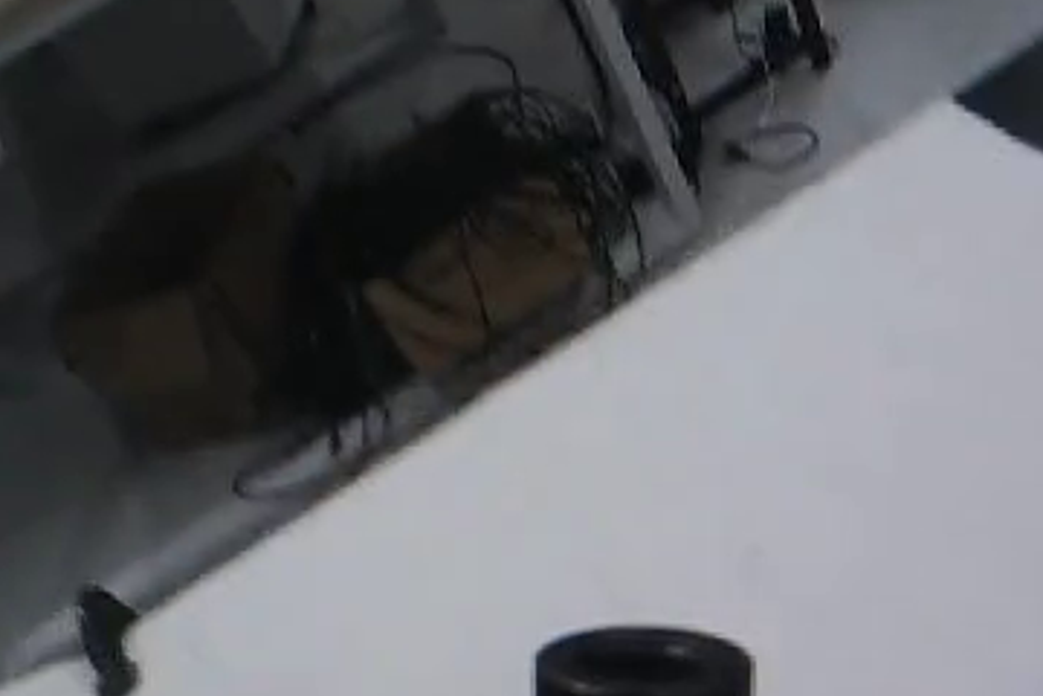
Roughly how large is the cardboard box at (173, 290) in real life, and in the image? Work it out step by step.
Actual span ≈ 44.4 cm
Edge pixels: (164, 445), (181, 179)
Span in pixels = √((181 - 164)² + (445 - 179)²) = 267 px
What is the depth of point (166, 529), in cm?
214.8
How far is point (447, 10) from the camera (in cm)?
294.9
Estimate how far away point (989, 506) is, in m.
0.572
